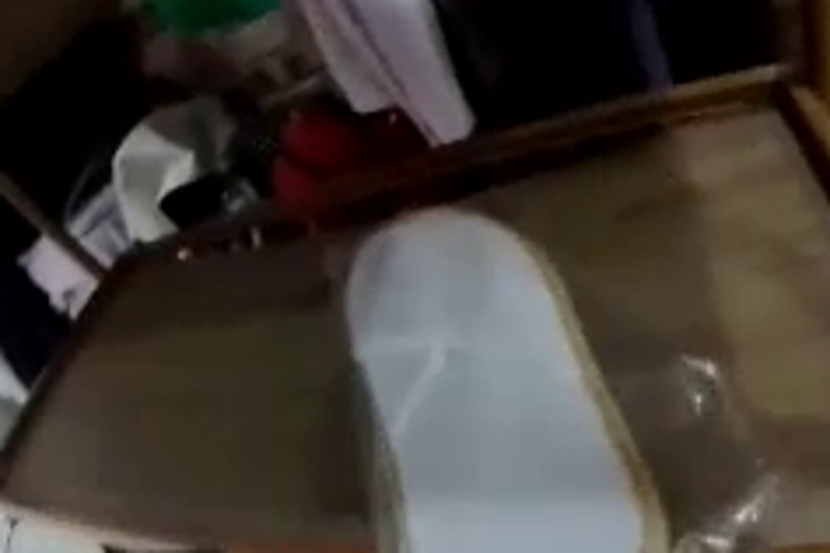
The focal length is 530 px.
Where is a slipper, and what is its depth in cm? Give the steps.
Position in the image: (495, 442)
Opposite edges: (368, 455), (621, 413)
Size in pixels = sqrt((621 - 368)^2 + (455 - 413)^2) = 256 px
Physical size ≈ 9.7 cm
Distance from the camera = focal length * physical size / size in pixels = 530 * 9.7 / 256 = 20.1 cm
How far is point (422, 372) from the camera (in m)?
0.218
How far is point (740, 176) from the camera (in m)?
0.265
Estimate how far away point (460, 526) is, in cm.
16.6
